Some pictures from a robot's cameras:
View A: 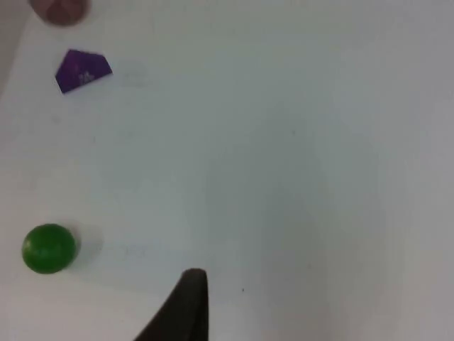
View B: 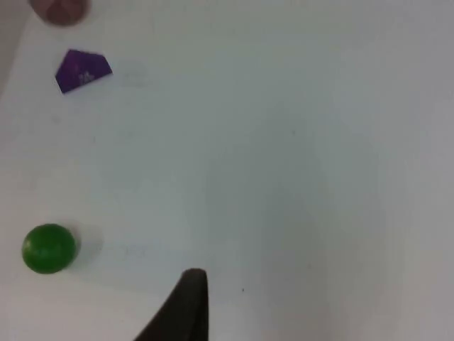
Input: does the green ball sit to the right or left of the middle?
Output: left
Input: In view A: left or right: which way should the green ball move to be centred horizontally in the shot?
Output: right
